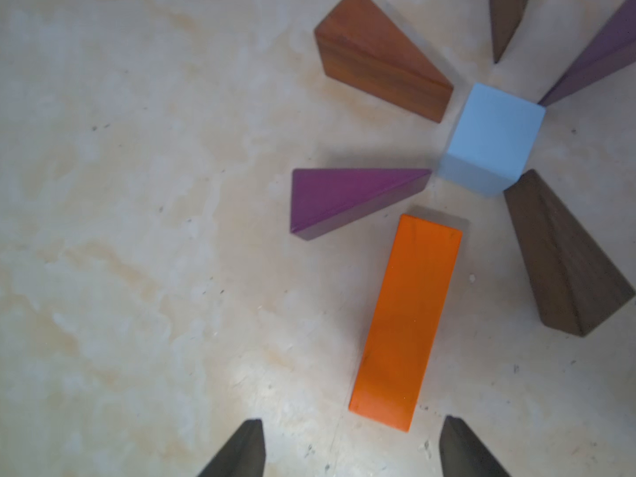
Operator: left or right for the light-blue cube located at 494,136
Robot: right
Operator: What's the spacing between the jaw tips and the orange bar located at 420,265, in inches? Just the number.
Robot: 2.7
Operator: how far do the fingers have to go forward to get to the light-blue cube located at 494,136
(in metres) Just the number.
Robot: 0.065
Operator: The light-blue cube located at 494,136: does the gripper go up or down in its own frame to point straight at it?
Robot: up
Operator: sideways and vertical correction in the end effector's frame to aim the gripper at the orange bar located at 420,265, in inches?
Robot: right 1.1; up 1.0
